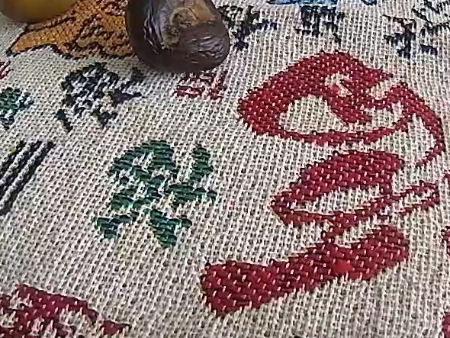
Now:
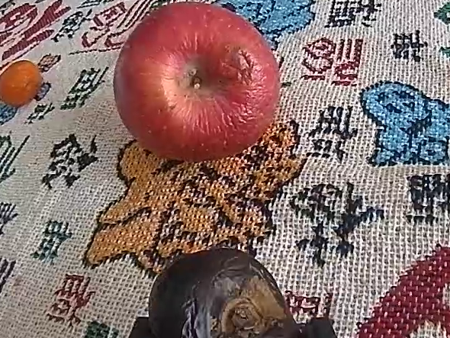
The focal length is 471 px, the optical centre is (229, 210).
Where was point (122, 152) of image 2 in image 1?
out of view
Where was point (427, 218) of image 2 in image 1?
[313, 32]
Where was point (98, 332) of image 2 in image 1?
[10, 95]
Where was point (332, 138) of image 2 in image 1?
out of view
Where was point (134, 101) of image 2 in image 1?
out of view
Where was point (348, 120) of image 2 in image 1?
out of view
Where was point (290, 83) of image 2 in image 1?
out of view
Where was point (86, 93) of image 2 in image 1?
out of view
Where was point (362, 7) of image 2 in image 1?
out of view
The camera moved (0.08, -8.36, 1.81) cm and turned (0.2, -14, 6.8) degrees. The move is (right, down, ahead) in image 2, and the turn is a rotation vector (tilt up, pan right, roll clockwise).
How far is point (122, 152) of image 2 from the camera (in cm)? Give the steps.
In image 1: out of view, so can't triangulate
Depth ≈ 22.6 cm
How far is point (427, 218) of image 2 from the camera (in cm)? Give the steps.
In image 1: (313, 32)
Lens distortion: too large to triangulate
Depth ≈ 15.5 cm
